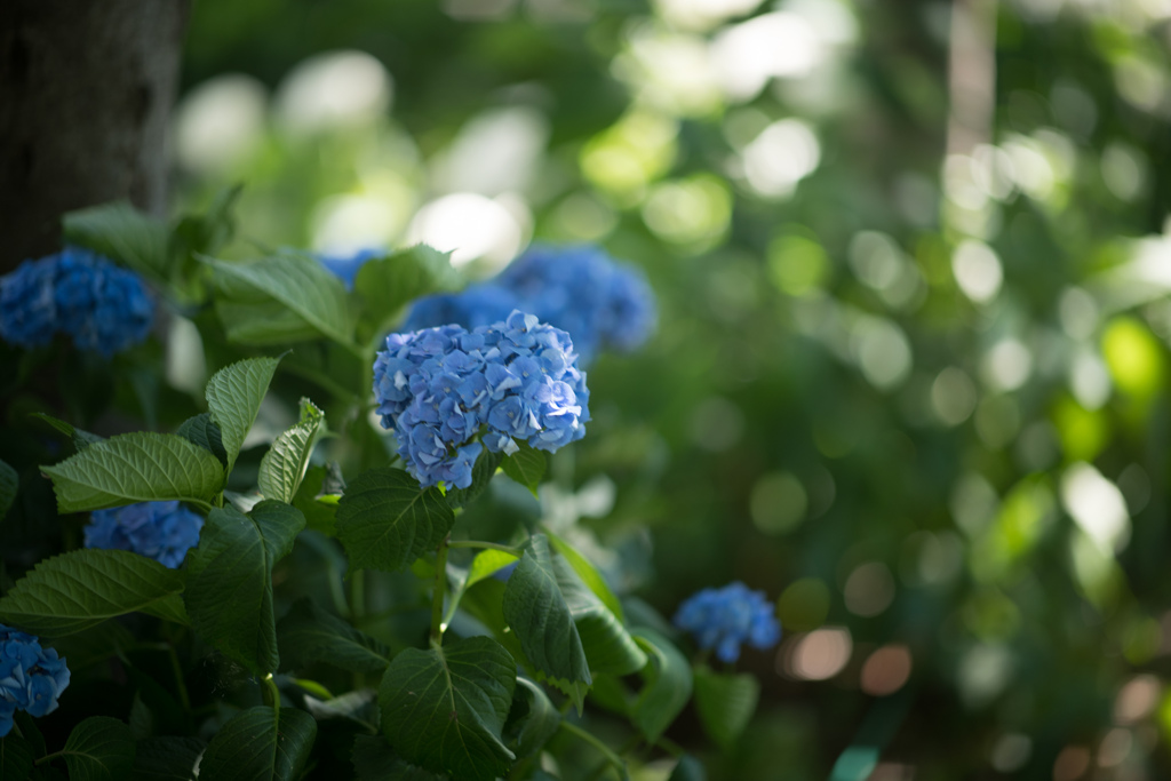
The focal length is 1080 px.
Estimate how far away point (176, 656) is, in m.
0.806
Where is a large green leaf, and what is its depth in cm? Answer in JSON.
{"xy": [135, 473], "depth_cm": 67.7}
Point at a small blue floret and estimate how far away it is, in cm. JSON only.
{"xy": [730, 620], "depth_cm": 96.0}
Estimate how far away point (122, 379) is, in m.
0.968
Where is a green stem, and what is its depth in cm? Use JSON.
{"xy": [439, 592], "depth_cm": 73.5}
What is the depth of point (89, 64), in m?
1.009
